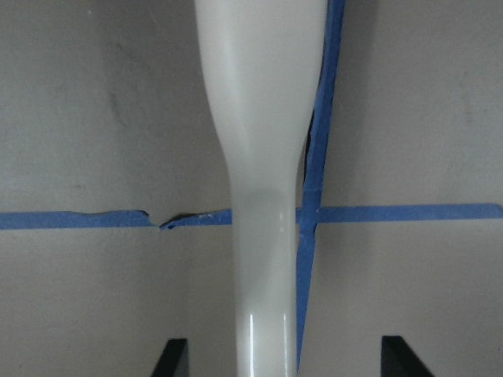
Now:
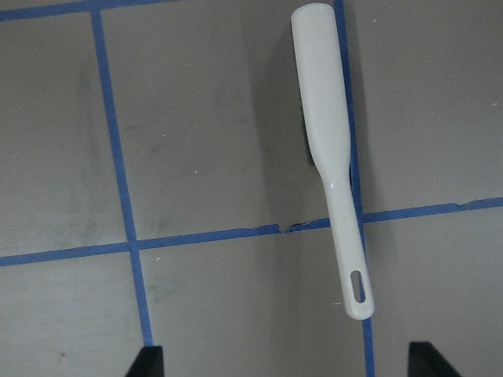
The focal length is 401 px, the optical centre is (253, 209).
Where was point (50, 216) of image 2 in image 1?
out of view
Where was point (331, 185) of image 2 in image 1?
[246, 194]
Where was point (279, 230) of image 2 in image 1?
[149, 222]
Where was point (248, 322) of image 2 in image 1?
[95, 351]
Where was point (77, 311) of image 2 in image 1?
out of view
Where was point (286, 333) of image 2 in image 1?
hidden
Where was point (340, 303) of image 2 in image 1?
hidden
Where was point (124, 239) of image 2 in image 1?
out of view
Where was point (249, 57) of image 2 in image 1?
out of view
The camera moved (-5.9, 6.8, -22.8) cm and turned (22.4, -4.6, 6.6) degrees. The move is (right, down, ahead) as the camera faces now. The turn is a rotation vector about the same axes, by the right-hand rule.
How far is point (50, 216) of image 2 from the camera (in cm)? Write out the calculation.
In image 1: out of view, so can't triangulate
Depth by eye ≈ 40.9 cm
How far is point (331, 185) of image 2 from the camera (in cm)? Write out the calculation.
In image 1: (246, 194)
Lens distortion: small
With the camera's turn undone = (246, 194) rotated by (-22.4, 4.6, -6.6) degrees = (287, 356)
Disparity in y = 356 - 185 = 171 px
Pixels from centre = 356 - 209 = 147 px
Depth = (focal length · move down - pixels from centre · move ahead) / disparity = (401 · 6.8 - 147 · (-22.8)) / 171 = (2726.8 - (-3351.6)) / 171 = 6078.4 / 171 = 35.5 cm
